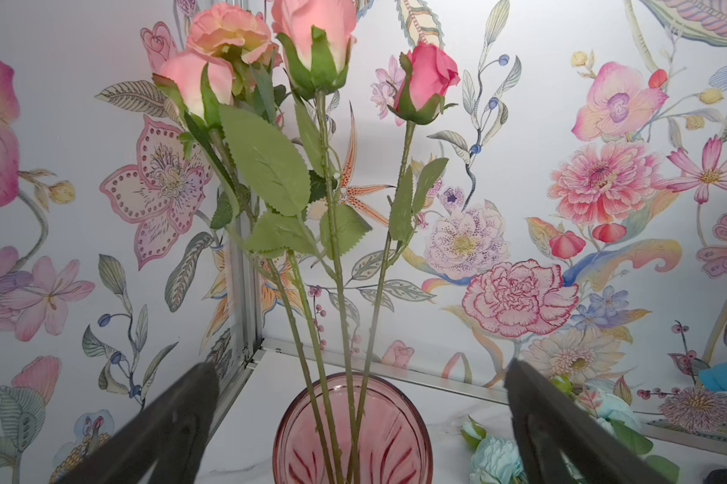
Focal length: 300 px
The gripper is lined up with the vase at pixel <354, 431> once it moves 0.01 metres to the left and 0.13 metres down.
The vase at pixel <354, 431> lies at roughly 0.21 metres from the camera.
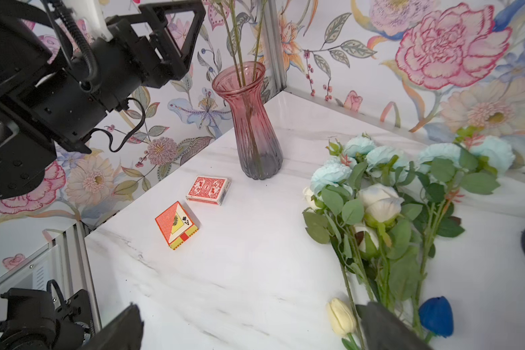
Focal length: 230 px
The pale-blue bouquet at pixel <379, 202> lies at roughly 0.34 metres from the camera.
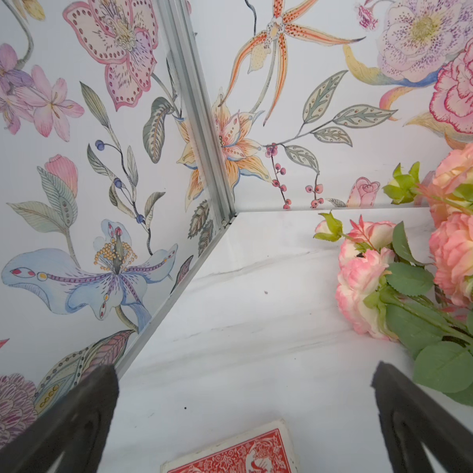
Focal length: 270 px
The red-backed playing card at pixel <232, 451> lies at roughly 0.18 metres from the camera.
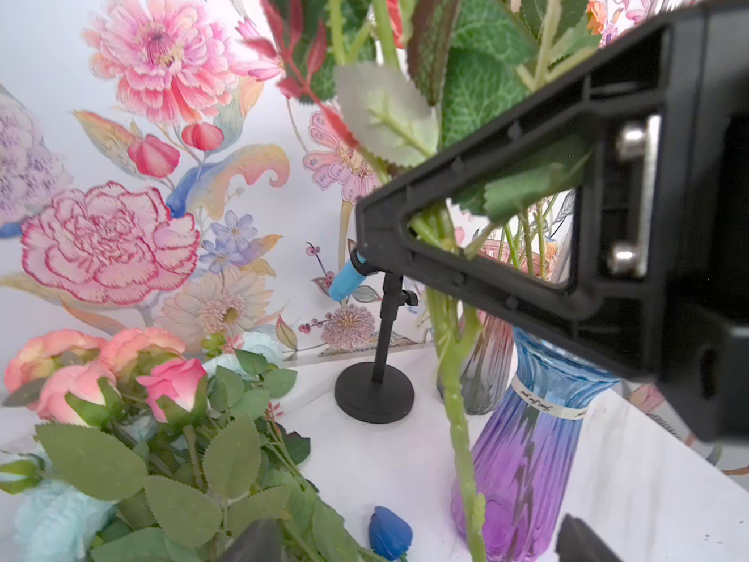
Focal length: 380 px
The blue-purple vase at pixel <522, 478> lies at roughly 0.33 metres from the camera.
